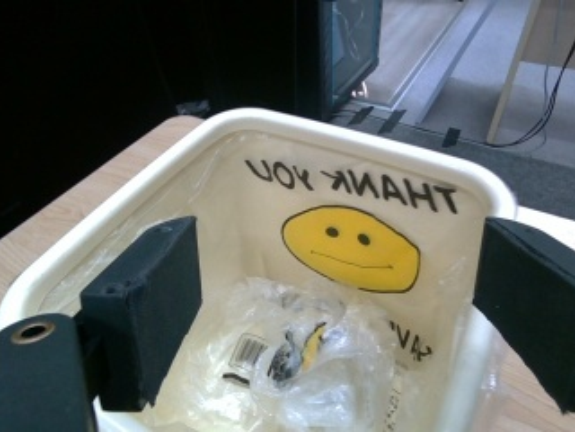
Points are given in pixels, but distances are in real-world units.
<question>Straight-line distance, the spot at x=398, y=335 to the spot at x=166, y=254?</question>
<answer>0.21 m</answer>
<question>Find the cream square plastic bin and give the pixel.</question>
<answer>x=106, y=234</answer>
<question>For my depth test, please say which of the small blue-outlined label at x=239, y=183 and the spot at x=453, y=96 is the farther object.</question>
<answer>The camera can't see the small blue-outlined label from here.</answer>
